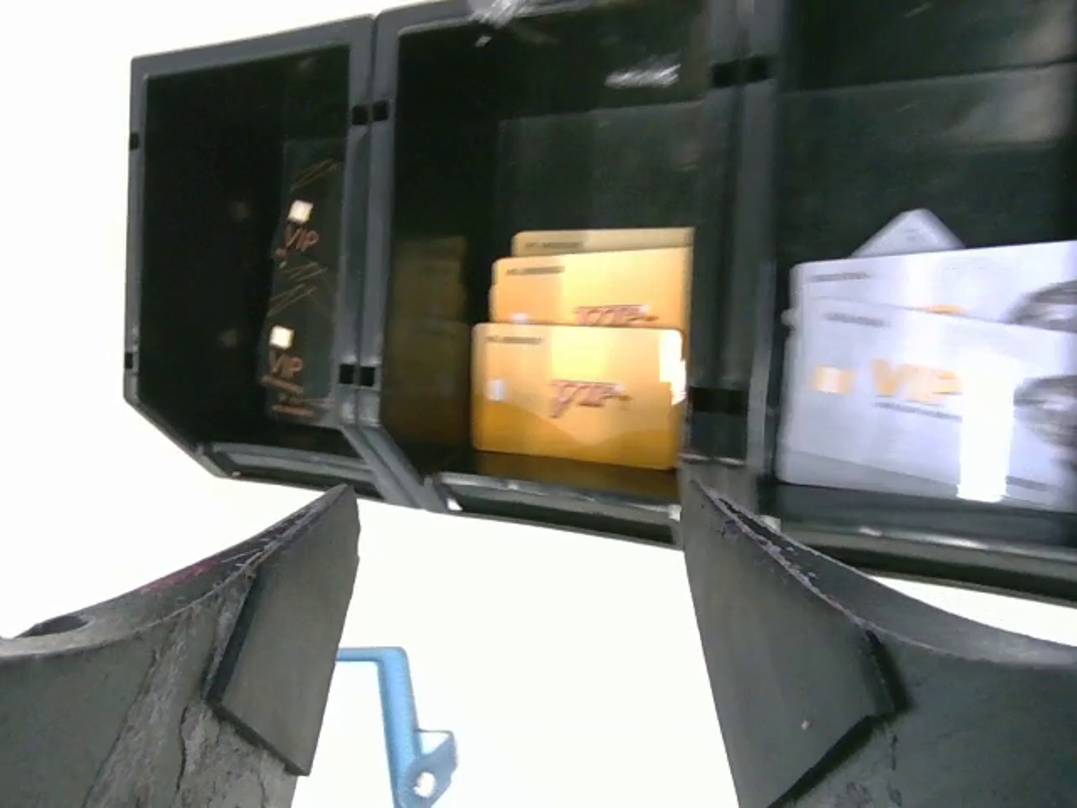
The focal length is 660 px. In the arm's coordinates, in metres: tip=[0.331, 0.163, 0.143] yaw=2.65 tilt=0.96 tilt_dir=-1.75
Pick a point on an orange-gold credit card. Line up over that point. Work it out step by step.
Orange-gold credit card: pixel (559, 391)
Going straight down, the gripper lands at: (637, 470)
Error right in the image ≈ -0.034 m
Error up in the image ≈ 0.029 m
Image right, in the arm's axes = (cos(yaw), sin(yaw)) = (cos(2.65), sin(2.65)) = (-0.882, 0.472)
Image up, in the arm's axes = (-sin(yaw), cos(yaw)) = (-0.472, -0.882)
Move = error right × image right + error up × image up = -0.034 × (-0.882, 0.472) + 0.029 × (-0.472, -0.882) = (0.016, -0.042) m
Goal = tip + move = (0.331, 0.163) + (0.016, -0.042) = (0.347, 0.121) m
Distance to move = √(0.016² + (-0.042)²) = 0.045 m
Lined up before moving (within 0.02 m)? 0.045 ≥ 0.02, so no
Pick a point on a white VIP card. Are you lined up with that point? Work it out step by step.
White VIP card: pixel (906, 403)
Going straight down, the gripper lands at: (637, 470)
Error right in the image ≈ 0.090 m
Error up in the image ≈ 0.024 m
Image right, in the arm's axes = (cos(yaw), sin(yaw)) = (cos(2.65), sin(2.65)) = (-0.882, 0.472)
Image up, in the arm's axes = (-sin(yaw), cos(yaw)) = (-0.472, -0.882)
Move = error right × image right + error up × image up = 0.090 × (-0.882, 0.472) + 0.024 × (-0.472, -0.882) = (-0.091, 0.021) m
Goal = tip + move = (0.331, 0.163) + (-0.091, 0.021) = (0.240, 0.184) m
Distance to move = √((-0.091)² + 0.021²) = 0.093 m
Lined up (within 0.02 m)? 0.093 ≥ 0.02, so no
